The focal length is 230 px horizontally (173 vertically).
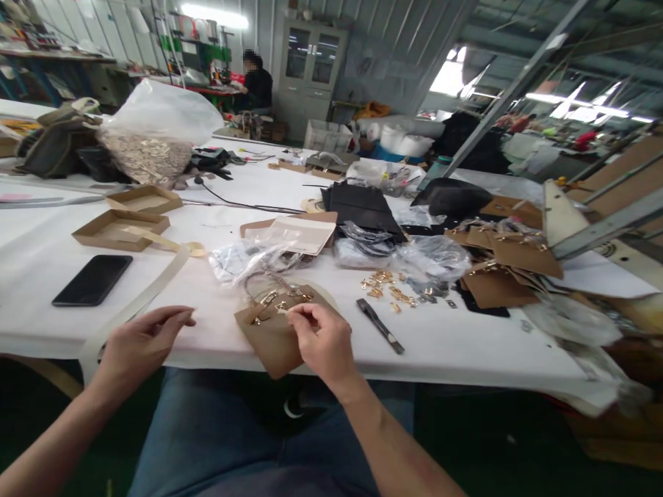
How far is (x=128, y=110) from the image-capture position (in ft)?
2.231

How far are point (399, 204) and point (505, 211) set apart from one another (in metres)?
0.616

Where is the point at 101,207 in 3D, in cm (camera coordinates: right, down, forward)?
(-69.3, -16.3, 61.8)

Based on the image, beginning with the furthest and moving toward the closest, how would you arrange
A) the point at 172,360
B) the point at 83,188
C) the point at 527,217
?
the point at 527,217 > the point at 83,188 > the point at 172,360

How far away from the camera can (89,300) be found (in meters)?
0.420

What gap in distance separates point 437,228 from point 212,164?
3.438 ft

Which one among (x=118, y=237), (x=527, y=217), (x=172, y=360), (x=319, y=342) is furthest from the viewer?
(x=527, y=217)

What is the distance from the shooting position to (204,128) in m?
0.792

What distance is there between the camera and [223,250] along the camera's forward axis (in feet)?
1.797

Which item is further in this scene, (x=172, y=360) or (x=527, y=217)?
(x=527, y=217)

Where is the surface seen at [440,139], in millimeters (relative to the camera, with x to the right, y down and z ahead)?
(1604, -2132, 3564)

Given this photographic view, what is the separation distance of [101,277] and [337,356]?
0.553 m

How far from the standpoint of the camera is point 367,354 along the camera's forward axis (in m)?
0.472

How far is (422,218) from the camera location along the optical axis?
3.126 feet

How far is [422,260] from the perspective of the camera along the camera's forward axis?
654 millimetres

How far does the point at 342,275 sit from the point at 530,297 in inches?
22.38

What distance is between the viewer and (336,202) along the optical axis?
2.797 feet

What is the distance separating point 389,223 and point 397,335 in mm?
463

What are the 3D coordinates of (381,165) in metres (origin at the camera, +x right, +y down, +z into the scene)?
(0.243, -0.548, 1.174)

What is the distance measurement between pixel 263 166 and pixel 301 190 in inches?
13.49

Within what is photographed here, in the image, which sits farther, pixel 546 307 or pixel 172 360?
pixel 546 307

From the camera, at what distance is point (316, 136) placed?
107.31 inches

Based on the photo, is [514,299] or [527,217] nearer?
[514,299]
